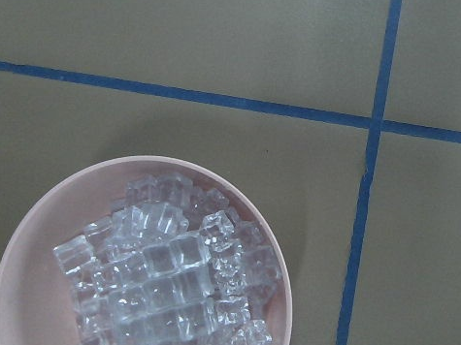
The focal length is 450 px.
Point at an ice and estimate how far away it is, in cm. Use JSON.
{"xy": [189, 251], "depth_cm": 33.1}
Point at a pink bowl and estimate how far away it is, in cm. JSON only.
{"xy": [34, 329], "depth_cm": 32.6}
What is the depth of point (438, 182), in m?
0.383
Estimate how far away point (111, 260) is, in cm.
34.5
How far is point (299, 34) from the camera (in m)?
0.404
